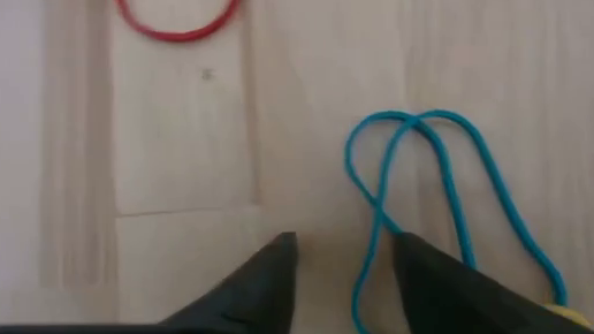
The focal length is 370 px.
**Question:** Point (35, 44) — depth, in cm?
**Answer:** Somewhere near 11.5 cm.

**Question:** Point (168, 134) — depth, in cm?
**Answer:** Somewhere near 10.8 cm.

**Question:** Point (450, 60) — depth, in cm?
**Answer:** Somewhere near 9.9 cm.

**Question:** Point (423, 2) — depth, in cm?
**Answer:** Somewhere near 10.1 cm.

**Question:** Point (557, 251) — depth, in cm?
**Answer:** Somewhere near 9.2 cm.

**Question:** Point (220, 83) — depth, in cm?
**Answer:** Somewhere near 10.7 cm.

